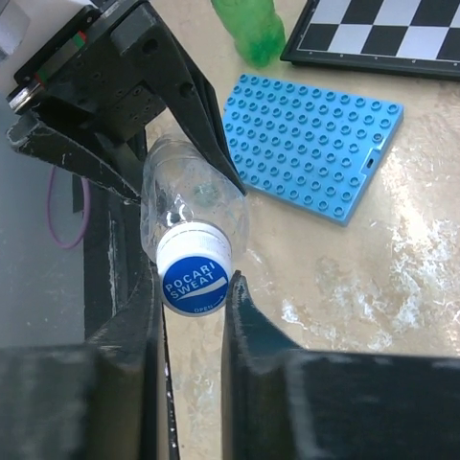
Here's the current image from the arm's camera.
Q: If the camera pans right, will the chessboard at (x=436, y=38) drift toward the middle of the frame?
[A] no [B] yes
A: B
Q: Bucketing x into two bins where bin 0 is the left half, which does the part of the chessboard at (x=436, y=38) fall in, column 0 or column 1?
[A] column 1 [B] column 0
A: A
